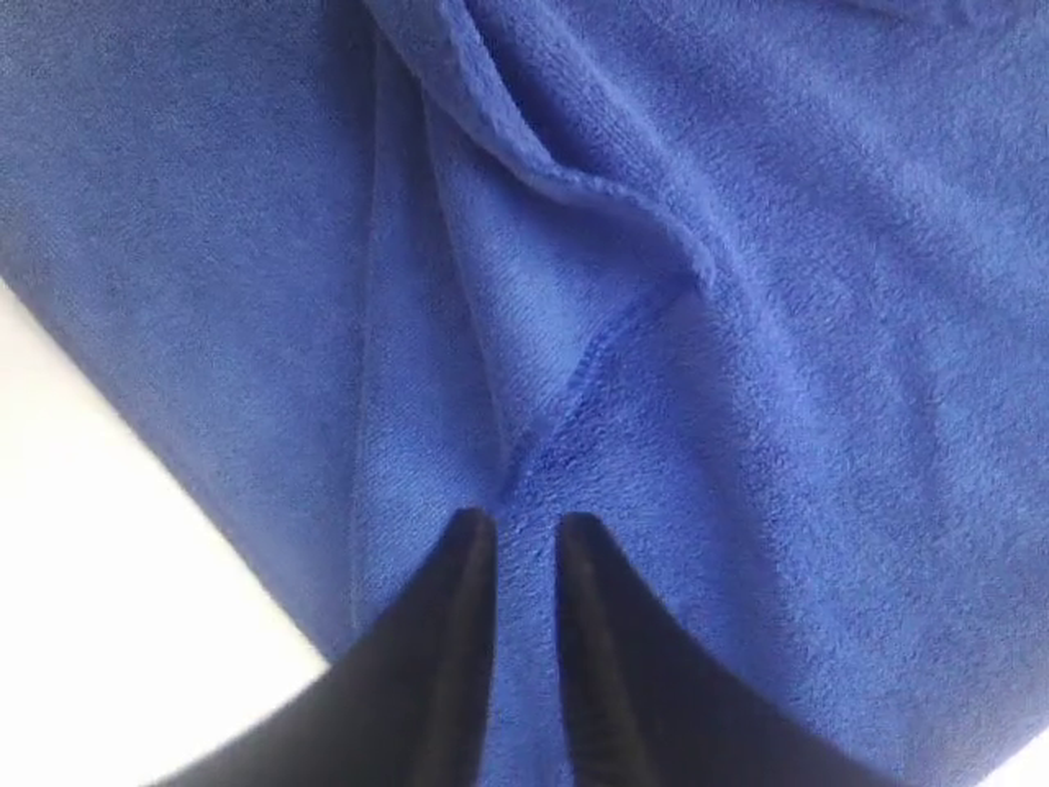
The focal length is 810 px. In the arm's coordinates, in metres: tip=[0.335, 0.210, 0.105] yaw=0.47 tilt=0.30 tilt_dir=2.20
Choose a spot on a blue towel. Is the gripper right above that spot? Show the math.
Blue towel: pixel (682, 269)
Going straight down, the gripper lands at: (530, 461)
Gap right in the image ≈ 0.037 m
Gap up in the image ≈ 0.050 m
Image right, in the arm's axes = (cos(yaw), sin(yaw)) = (cos(0.47), sin(0.47)) = (0.892, 0.453)
Image up, in the arm's axes = (-sin(yaw), cos(yaw)) = (-0.453, 0.892)
Move = gap right × image right + gap up × image up = 0.037 × (0.892, 0.453) + 0.050 × (-0.453, 0.892) = (0.010, 0.061) m
Goal = tip + move = (0.335, 0.210) + (0.010, 0.061) = (0.345, 0.271) m
Length of the move = √(0.010² + 0.061²) = 0.062 m
Lined up (within 0.02 m)? 0.062 ≥ 0.02, so no
